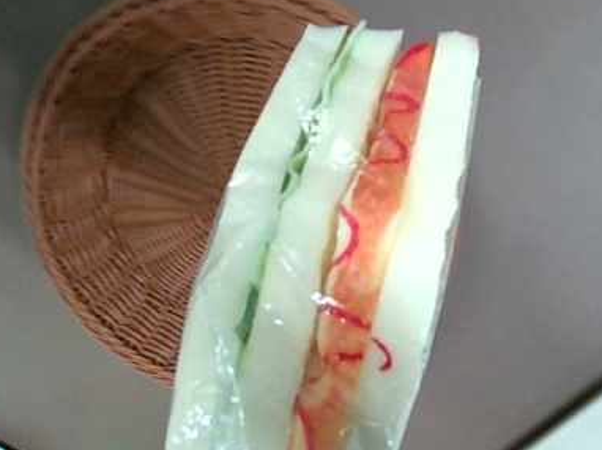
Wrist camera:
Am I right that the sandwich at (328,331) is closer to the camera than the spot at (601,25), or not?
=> yes
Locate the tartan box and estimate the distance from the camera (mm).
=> can't see any tartan box
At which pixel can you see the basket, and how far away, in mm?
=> (147,165), 454mm
